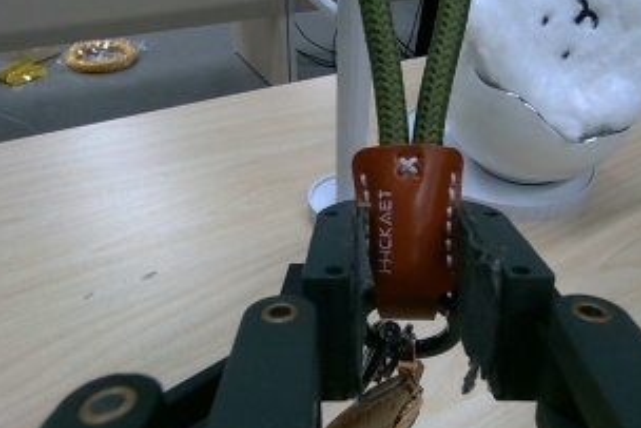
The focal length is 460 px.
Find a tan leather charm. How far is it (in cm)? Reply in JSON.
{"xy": [405, 176], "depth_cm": 9.7}
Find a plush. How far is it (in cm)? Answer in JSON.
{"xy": [566, 36], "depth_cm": 29.8}
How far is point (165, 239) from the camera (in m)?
0.29
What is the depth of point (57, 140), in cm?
37.6
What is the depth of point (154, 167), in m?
0.35
